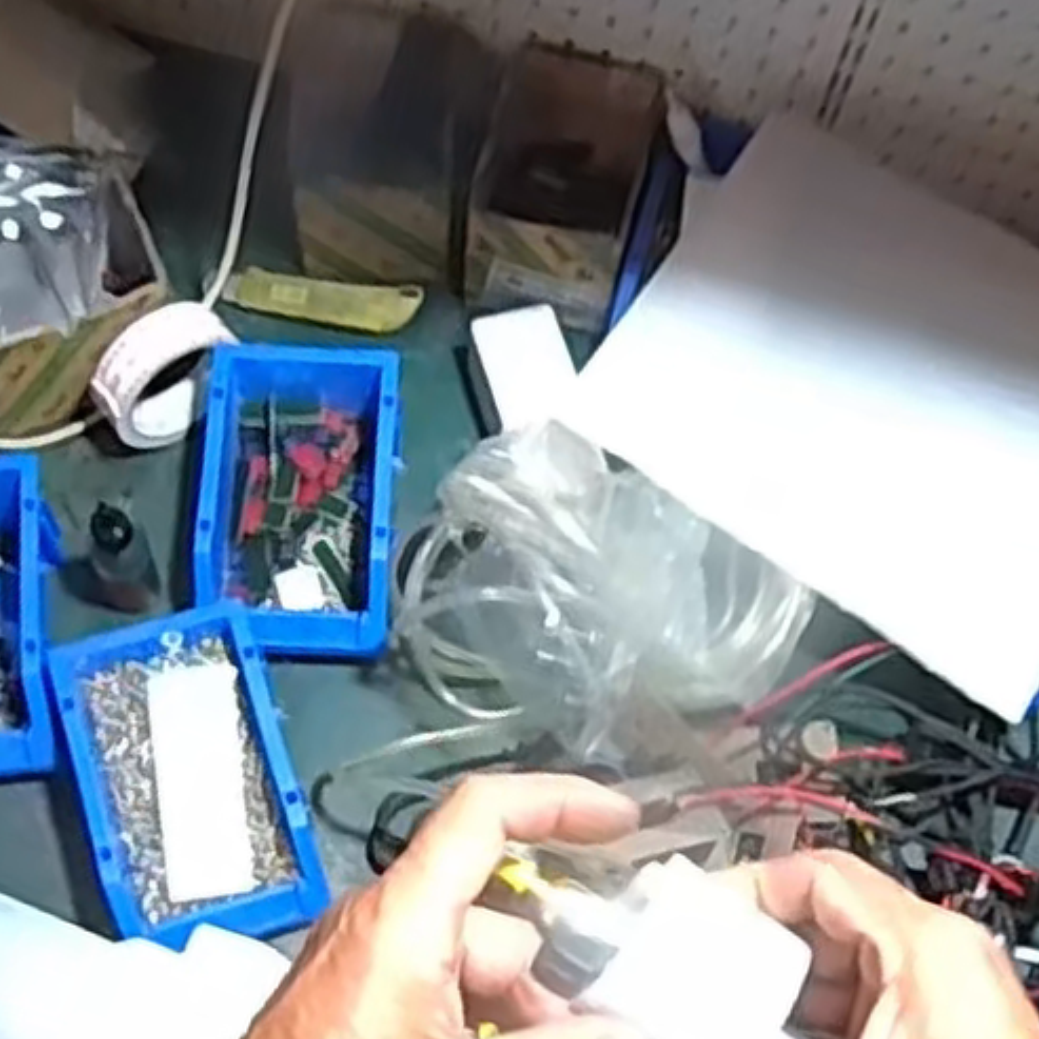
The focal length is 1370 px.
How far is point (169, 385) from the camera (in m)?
0.829
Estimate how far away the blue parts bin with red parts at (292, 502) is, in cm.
82.9
